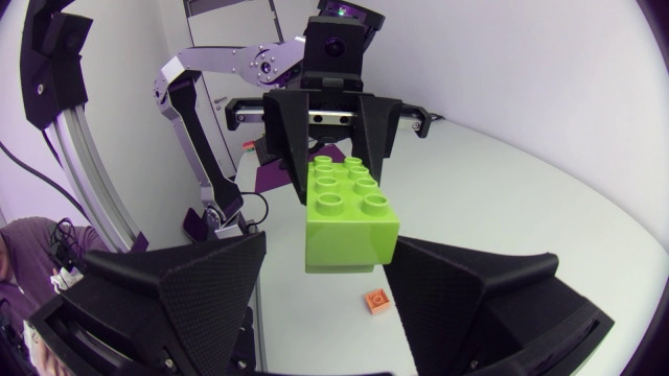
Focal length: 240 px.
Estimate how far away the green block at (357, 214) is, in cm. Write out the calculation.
Real size: about 3.0 cm
Endpoints: (307, 213), (395, 215)
Apparent size = sqrt((395 - 307)^2 + (215 - 213)^2) = 88 px
Depth = focal length * real size / apparent size = 240 * 3.0 / 88 = 8.2 cm
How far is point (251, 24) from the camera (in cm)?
215.5
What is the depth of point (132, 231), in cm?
16.2
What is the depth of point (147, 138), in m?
1.445
